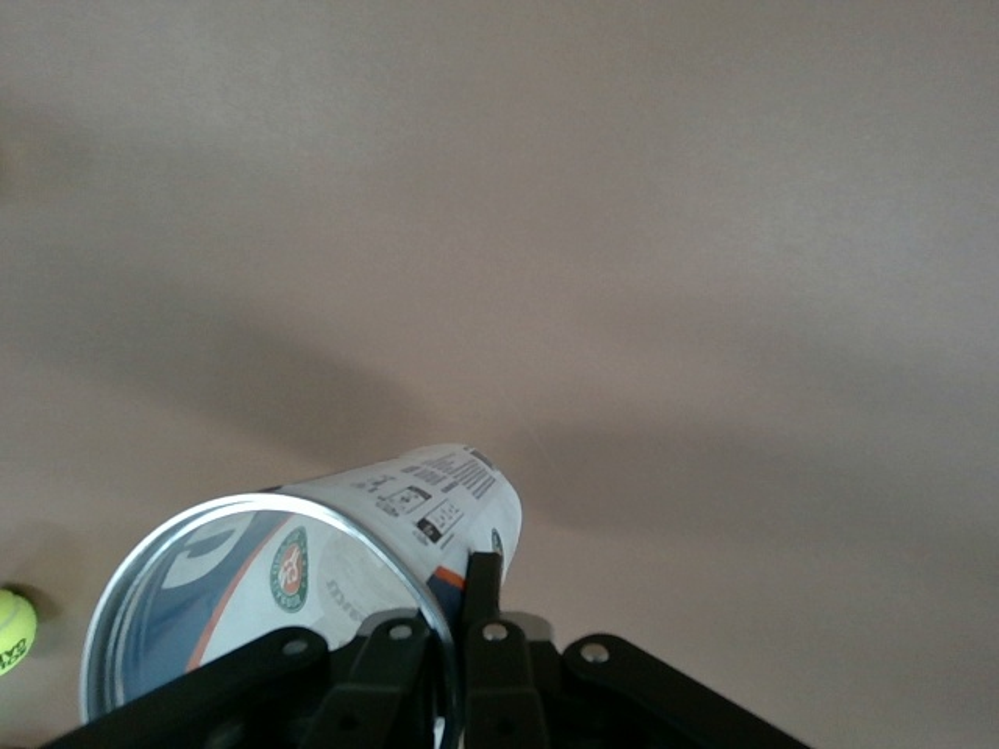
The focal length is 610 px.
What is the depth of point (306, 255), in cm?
39.4
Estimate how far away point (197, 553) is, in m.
0.17
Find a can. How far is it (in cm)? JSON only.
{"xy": [323, 553], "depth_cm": 20.5}
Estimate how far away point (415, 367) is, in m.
0.41
